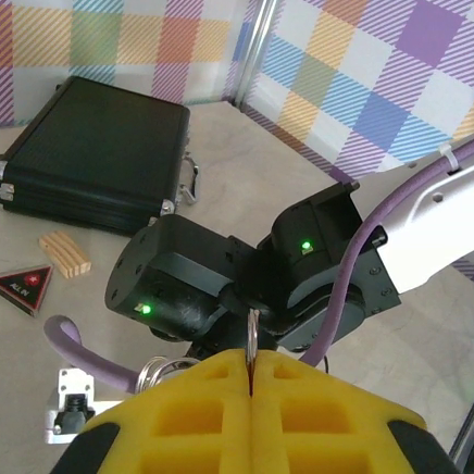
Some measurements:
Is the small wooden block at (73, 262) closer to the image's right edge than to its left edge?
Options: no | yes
no
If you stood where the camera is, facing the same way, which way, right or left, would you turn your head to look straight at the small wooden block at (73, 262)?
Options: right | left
left
